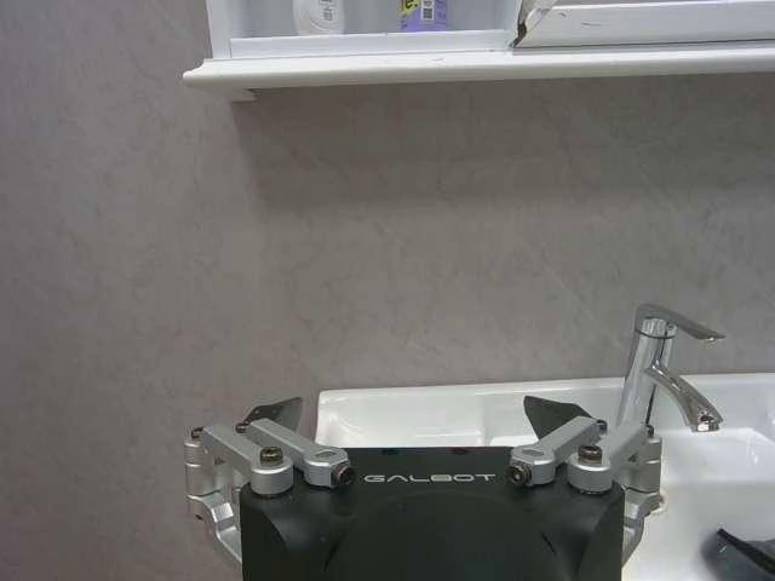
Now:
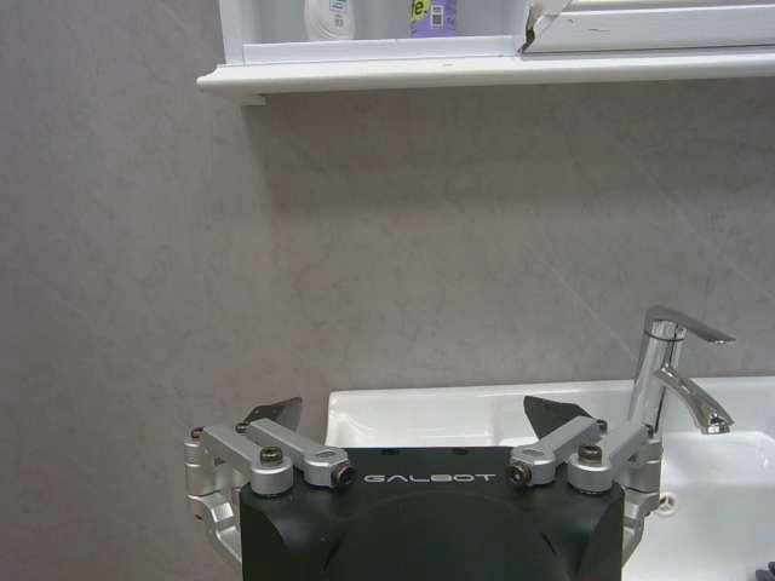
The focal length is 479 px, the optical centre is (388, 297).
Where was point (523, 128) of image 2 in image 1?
[516, 125]
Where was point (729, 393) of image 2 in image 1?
[720, 391]
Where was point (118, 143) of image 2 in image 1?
[104, 139]
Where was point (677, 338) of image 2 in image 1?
[668, 335]
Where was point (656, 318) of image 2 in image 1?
[647, 316]
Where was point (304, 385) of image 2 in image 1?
[296, 384]
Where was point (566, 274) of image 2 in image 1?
[559, 271]
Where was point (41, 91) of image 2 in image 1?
[25, 86]
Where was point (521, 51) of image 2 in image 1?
[512, 45]
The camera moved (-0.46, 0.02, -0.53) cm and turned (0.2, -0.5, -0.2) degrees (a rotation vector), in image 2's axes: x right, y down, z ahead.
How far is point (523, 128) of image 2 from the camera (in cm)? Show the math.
In image 1: (516, 125)
Lens distortion: small
Corrected for the turn = (516, 125) rotated by (-0.2, 0.5, 0.2) degrees = (521, 127)
Disparity in x = 521 - 523 = -2 px, too small to triangulate
Depth ≈ 55.2 cm
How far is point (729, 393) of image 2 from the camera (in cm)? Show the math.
In image 1: (720, 391)
Lens distortion: small
Corrected for the turn = (720, 391) rotated by (-0.2, 0.5, 0.2) degrees = (726, 394)
Disparity in x = 726 - 729 = -3 px, too small to triangulate
Depth ≈ 62.4 cm
